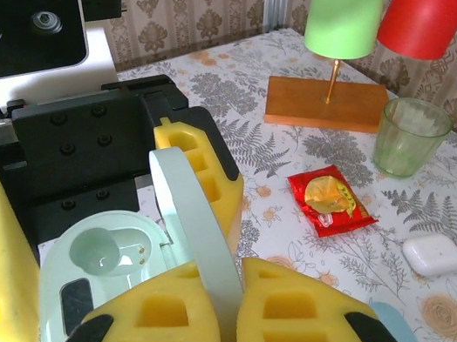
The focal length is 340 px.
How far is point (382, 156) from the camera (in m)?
0.472
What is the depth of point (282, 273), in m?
0.079
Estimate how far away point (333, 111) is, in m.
0.567
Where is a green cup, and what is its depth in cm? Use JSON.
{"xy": [406, 135], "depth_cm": 41.9}
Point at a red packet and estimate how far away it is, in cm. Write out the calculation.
Location: (323, 193)
Edge pixels: (310, 172), (350, 231)
Size in pixels = √((350 - 310)² + (231 - 172)²) = 71 px
Actual size ≈ 9.4 cm
Distance = focal length · actual size / size in pixels = 340 · 9.4 / 71 = 45.0 cm
